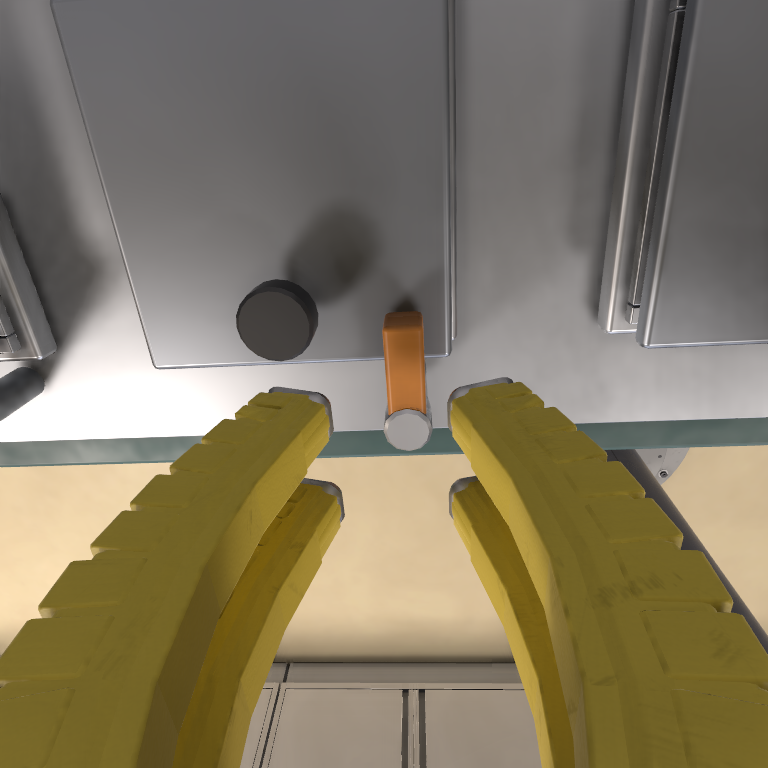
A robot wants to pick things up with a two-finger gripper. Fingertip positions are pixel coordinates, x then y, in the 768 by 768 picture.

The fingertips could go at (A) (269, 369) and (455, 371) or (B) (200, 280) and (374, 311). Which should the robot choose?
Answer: B

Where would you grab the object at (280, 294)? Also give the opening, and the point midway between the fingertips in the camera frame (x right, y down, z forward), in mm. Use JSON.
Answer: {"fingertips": [[230, 267], [340, 347]], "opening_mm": 48, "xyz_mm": [-35, -27, 184]}

